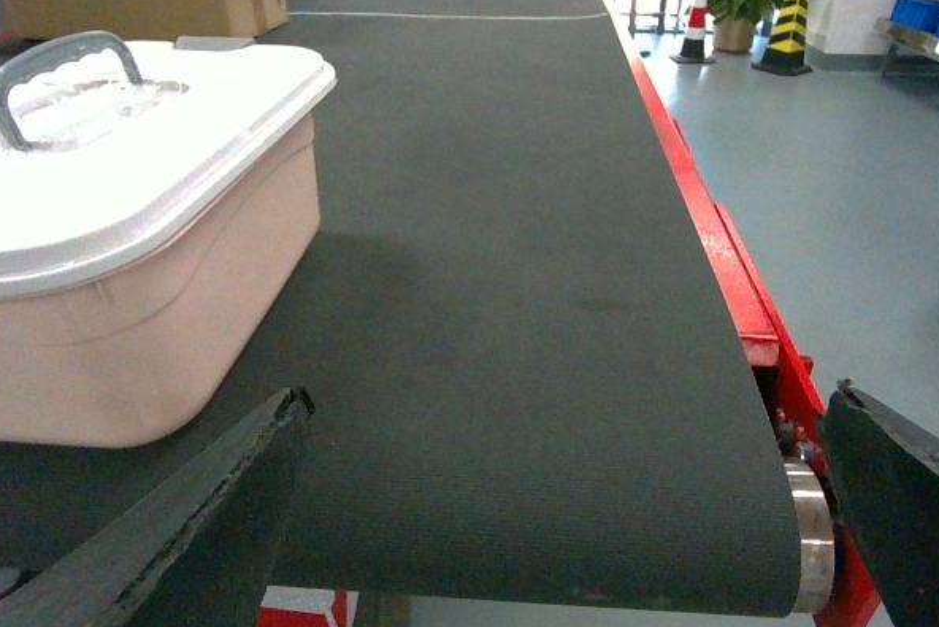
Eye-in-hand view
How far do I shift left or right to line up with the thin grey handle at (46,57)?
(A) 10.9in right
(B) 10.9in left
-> B
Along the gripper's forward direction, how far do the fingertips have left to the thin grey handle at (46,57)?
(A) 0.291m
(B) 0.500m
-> A
